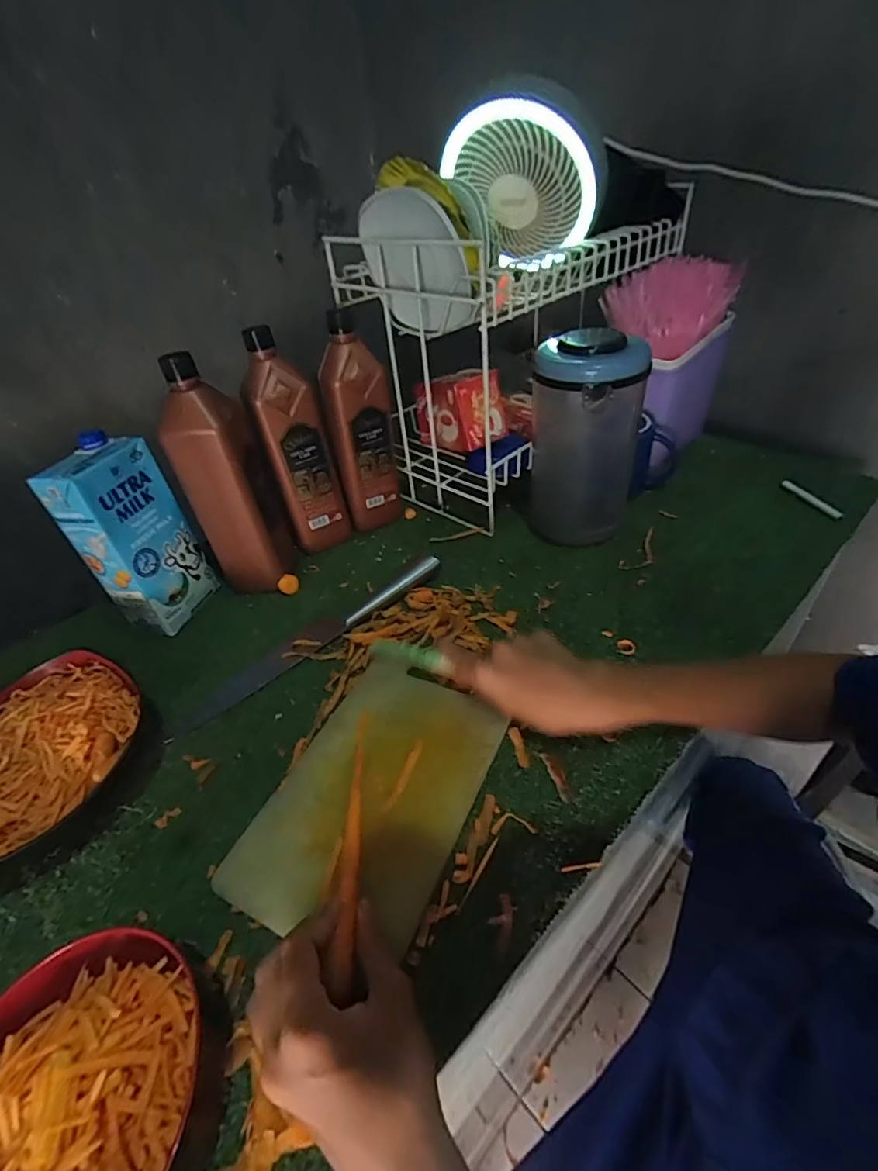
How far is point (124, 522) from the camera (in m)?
0.51
